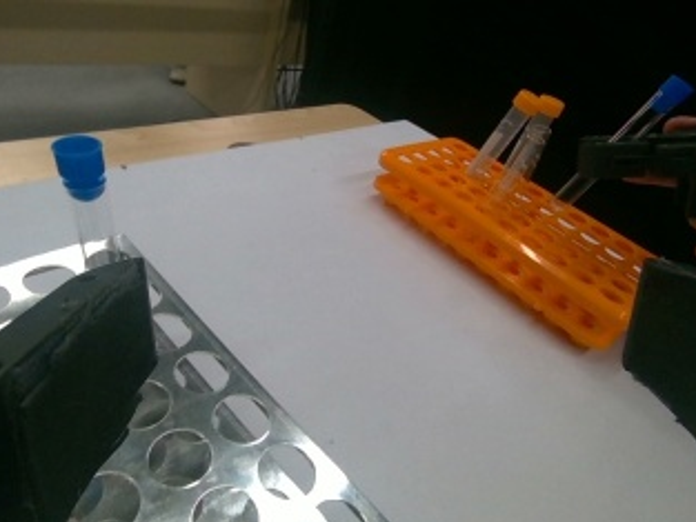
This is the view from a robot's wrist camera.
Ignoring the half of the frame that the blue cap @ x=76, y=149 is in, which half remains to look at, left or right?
right
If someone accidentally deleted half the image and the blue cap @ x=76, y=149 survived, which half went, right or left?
right
